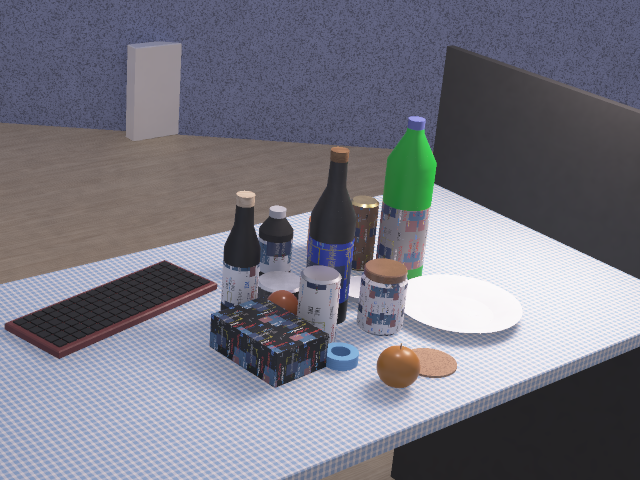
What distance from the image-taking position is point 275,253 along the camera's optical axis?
6.868ft

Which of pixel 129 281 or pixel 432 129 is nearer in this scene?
pixel 129 281

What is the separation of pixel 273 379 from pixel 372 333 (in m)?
0.246

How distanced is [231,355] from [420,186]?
0.469 meters

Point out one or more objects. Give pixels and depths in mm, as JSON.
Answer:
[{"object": "can", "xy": [364, 230], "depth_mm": 2154}, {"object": "keyboard", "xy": [109, 308], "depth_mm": 1935}]

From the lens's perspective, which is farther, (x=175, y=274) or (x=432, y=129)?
(x=432, y=129)

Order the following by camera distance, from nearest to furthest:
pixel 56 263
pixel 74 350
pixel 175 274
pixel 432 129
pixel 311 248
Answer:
pixel 74 350
pixel 311 248
pixel 175 274
pixel 56 263
pixel 432 129

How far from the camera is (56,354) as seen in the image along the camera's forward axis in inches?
70.97

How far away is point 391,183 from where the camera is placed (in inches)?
81.37

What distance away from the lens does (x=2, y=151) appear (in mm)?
4874

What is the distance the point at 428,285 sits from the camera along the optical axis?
2.128 m

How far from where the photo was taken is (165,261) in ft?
6.948

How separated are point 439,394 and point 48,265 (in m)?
2.394

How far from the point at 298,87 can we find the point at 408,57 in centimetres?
50.2

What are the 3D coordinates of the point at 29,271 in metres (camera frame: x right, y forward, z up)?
(-0.960, 3.877, -0.104)

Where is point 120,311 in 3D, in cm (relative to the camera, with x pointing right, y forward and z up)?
(-32.8, 192.8, -11.7)

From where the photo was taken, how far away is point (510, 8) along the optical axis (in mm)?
5087

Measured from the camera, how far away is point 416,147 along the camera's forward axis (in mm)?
2043
